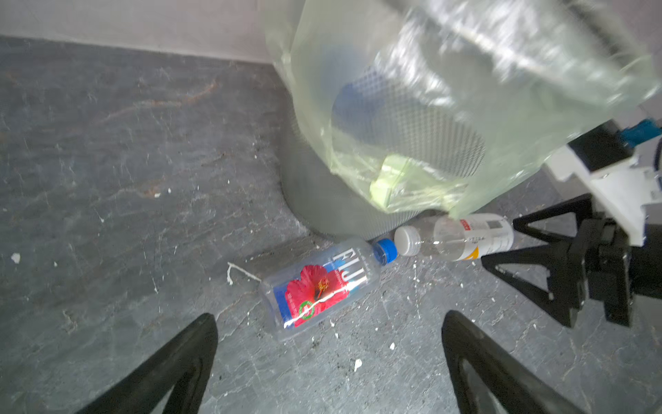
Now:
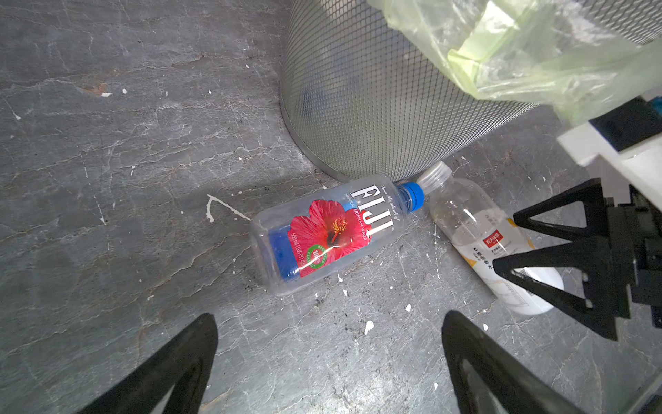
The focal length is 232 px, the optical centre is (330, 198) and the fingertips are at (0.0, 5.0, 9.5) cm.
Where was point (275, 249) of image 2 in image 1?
[277, 304]
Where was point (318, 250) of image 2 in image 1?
[307, 305]
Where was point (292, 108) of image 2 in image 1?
[289, 189]
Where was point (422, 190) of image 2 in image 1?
[395, 246]
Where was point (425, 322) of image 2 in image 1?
[408, 359]
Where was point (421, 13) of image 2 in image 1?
[349, 165]
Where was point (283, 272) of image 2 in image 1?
[283, 323]
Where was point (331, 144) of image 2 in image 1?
[319, 215]
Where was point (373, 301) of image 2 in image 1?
[361, 342]
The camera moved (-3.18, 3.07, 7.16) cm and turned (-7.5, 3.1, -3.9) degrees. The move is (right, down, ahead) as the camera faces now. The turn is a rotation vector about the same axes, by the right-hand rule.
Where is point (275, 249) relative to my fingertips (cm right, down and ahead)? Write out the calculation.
Match in image 1: (277, 304)
Lens distortion: small, but non-square pixels can throw off triangulation
Estimated depth ≈ 16.1 cm
Right of the camera ≈ -3.8 cm
Down from the camera ≈ 3.3 cm
From the fingertips = (right, down, depth) - fingertips = (-3.8, 3.3, 16.1) - (0.0, 5.0, 9.5) = (-3.8, -1.7, 6.6) cm
Between the fingers? no
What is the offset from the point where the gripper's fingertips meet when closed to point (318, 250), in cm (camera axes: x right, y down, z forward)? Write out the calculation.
Match in image 1: (307, 305)
Lens distortion: small
With the camera's turn undone = (307, 305) rotated by (7.5, -3.1, 3.9) degrees = (290, 269)
Parallax in x = 290 - 318 = -28 px
Pixels from centre = 290 - 330 = -40 px
Depth = (focal length * move right - pixels from centre * move ahead) / parallax = (232 * (-3.18) - (-40) * 7.16) / (-28) = (-737.76 - (-286.4)) / (-28) = -451.36 / (-28) = 16.1 cm
Right of the camera ≈ -0.9 cm
Down from the camera ≈ 3.3 cm
From the fingertips = (right, down, depth) - fingertips = (-0.9, 3.3, 16.1) - (0.0, 5.0, 9.5) = (-0.9, -1.7, 6.6) cm
Between the fingers? no
